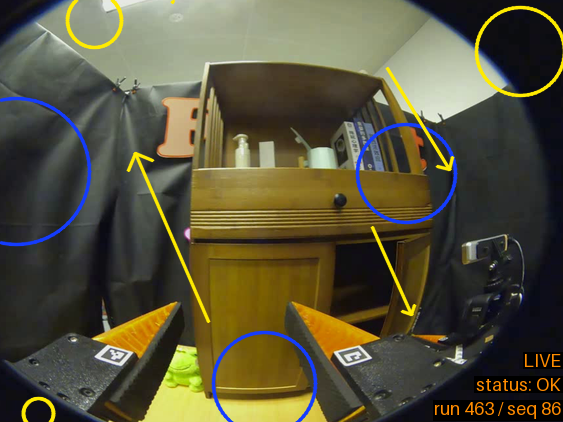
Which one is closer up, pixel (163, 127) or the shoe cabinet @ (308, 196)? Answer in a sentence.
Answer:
Between pixel (163, 127) and the shoe cabinet @ (308, 196), the lens is nearest to the shoe cabinet @ (308, 196).
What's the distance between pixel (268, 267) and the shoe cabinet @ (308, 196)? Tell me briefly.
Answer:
Straight-line distance, pixel (268, 267) to the shoe cabinet @ (308, 196): 166 millimeters.
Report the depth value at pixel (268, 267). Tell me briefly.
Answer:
The depth at pixel (268, 267) is 371 millimeters.
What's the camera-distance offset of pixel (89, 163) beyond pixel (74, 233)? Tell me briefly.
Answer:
The range offset of pixel (89, 163) beyond pixel (74, 233) is 69 millimeters.
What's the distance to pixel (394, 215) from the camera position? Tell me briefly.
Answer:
The distance between the lens and pixel (394, 215) is 411 millimeters.
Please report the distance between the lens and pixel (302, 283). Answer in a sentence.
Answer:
The estimated depth of pixel (302, 283) from the camera is 379 millimeters.
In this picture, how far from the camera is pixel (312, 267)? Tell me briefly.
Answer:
Pixel (312, 267) sits 385 millimeters from the camera.
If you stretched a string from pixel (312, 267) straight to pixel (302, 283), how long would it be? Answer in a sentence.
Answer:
Pixel (302, 283) lies at a distance from pixel (312, 267) of about 39 millimeters.
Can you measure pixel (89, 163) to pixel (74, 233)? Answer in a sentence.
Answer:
The actual distance between pixel (89, 163) and pixel (74, 233) is close to 251 millimeters.
